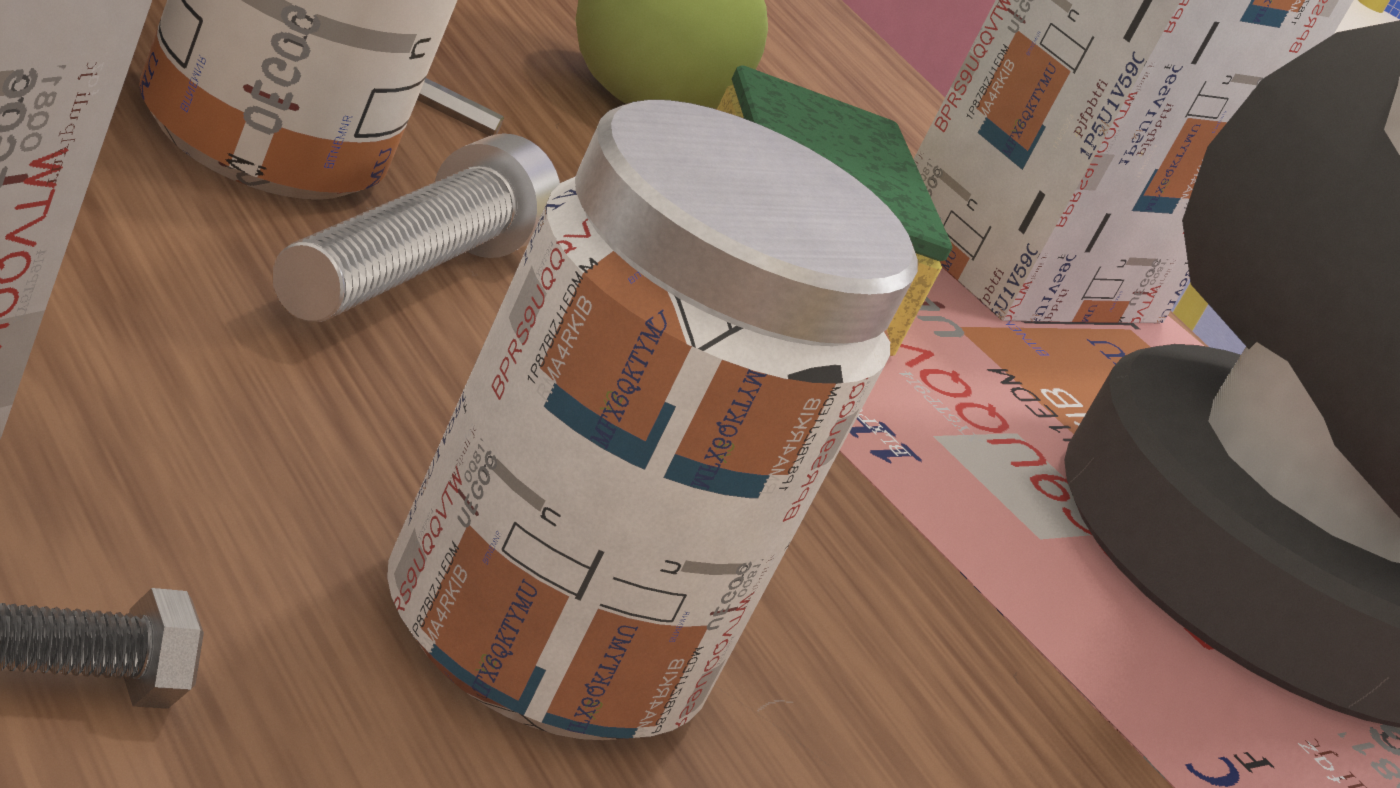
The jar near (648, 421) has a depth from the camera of 44 cm.
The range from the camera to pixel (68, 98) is 43 cm.
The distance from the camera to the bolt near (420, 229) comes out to 59 cm.
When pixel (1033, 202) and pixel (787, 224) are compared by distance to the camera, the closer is pixel (787, 224).
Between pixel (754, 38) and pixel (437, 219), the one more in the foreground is pixel (437, 219).
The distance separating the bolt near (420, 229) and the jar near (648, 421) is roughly 17 cm.
